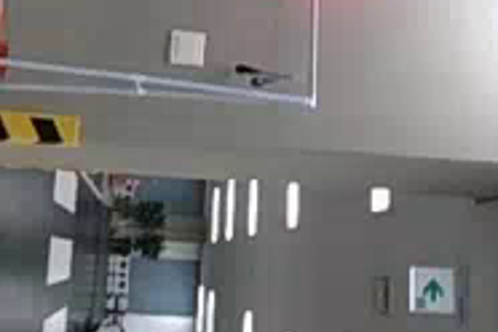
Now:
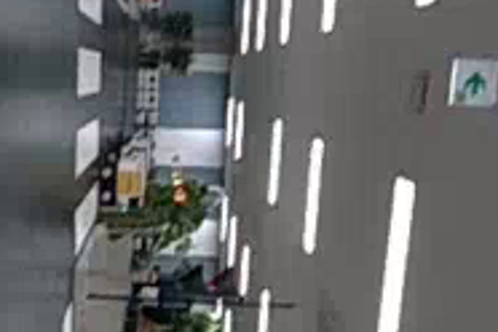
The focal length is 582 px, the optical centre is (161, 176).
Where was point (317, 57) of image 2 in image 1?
[284, 252]
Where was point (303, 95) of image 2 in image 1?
[273, 289]
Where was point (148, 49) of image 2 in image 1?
[119, 235]
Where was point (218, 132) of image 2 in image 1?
[188, 320]
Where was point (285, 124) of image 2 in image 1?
[255, 317]
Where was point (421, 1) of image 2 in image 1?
[376, 208]
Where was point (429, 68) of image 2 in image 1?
[389, 273]
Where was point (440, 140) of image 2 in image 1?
out of view
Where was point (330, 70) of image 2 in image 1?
[297, 266]
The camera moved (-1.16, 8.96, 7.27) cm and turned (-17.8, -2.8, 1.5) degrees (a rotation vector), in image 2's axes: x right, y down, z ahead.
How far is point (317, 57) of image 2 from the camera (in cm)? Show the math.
Match in image 1: (284, 252)
Lens distortion: small
With the camera's turn undone = (284, 252) rotated by (17.8, 2.8, -1.5) degrees = (315, 66)
Disparity in y = 66 − 57 = 9 px, too small to triangulate
Depth ≈ 660.3 cm
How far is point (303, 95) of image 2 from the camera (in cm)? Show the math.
Match in image 1: (273, 289)
Lens distortion: small
With the camera's turn undone = (273, 289) rotated by (17.8, 2.8, -1.5) degrees = (302, 103)
Disparity in y = 103 − 95 = 8 px, too small to triangulate
Depth ≈ 721.4 cm
